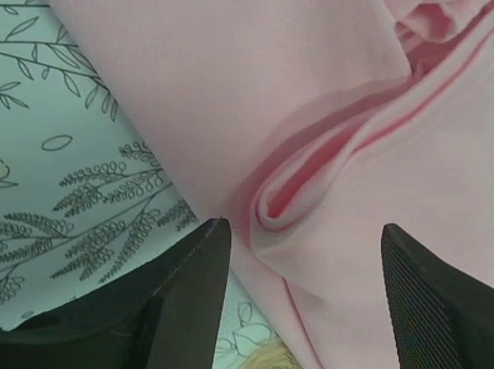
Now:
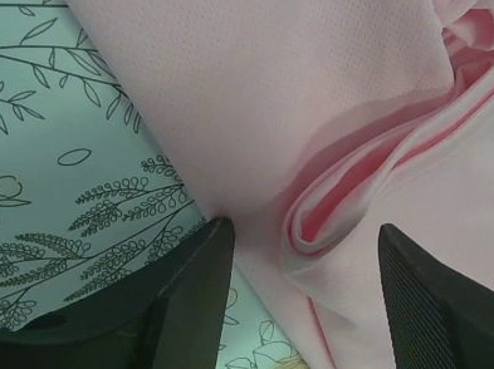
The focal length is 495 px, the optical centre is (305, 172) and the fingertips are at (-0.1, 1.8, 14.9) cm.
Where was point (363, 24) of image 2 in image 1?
[320, 19]
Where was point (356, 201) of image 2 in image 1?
[319, 182]
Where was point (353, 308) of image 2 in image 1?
[324, 286]
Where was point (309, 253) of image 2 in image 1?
[275, 229]
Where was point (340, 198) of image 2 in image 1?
[304, 180]
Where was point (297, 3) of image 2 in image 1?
[257, 1]
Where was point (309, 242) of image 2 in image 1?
[275, 219]
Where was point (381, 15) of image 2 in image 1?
[336, 11]
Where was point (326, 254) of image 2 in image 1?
[293, 232]
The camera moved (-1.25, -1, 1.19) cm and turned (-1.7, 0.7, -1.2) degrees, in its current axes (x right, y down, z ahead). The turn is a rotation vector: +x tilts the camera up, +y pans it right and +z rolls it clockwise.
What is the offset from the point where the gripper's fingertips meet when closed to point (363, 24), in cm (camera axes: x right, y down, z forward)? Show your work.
In image 1: (320, 19)
Lens distortion: small
Without the rotation = (320, 19) rotated by (1.7, -0.7, 1.2) degrees = (317, 3)
Parallax in x = 317 - 363 = -46 px
Pixels from centre = 317 - 305 = 12 px
Depth = (focal length * move right - pixels from centre * move ahead) / parallax = (495 * (-1.25) - 12 * 1.19) / (-46) = (-618.75 - 14.28) / (-46) = -633.03 / (-46) = 13.8 cm
Right of the camera = (x - centre x) * depth / focal length = (363 - 305) * 13.8 / 495 = 1.6 cm
Down from the camera = (y - centre y) * depth / focal length = (24 - 172) * 13.8 / 495 = -4.1 cm
From the fingertips = (right, down, depth) - fingertips = (1.6, -4.1, 13.8) - (-0.1, 1.8, 14.9) = (1.7, -5.9, -1.1) cm
Between the fingers? no
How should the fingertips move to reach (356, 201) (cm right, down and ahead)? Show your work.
In image 1: (319, 182)
Lens distortion: small
Without the rotation = (319, 182) rotated by (1.7, -0.7, 1.2) degrees = (313, 168)
Parallax in x = 313 - 356 = -43 px
Pixels from centre = 313 - 305 = 8 px
Depth = (focal length * move right - pixels from centre * move ahead) / parallax = (495 * (-1.25) - 8 * 1.19) / (-43) = (-618.75 - 9.52) / (-43) = -628.27 / (-43) = 14.6 cm
Right of the camera = (x - centre x) * depth / focal length = (356 - 305) * 14.6 / 495 = 1.5 cm
Down from the camera = (y - centre y) * depth / focal length = (201 - 172) * 14.6 / 495 = 0.9 cm
From the fingertips = (right, down, depth) - fingertips = (1.5, 0.9, 14.6) - (-0.1, 1.8, 14.9) = (1.6, -0.9, -0.3) cm
Between the fingers? maybe
